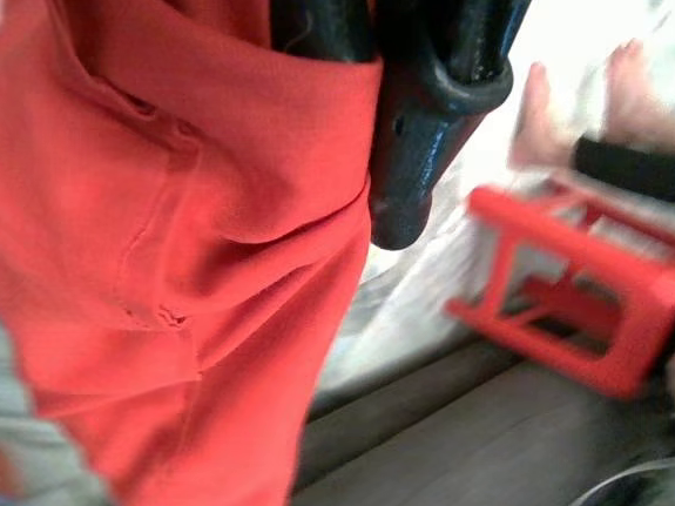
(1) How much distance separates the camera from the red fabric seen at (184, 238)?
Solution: Approx. 74 mm.
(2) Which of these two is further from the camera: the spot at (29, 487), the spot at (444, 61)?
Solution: The spot at (29, 487).
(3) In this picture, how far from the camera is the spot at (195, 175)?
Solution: Approx. 69 mm.
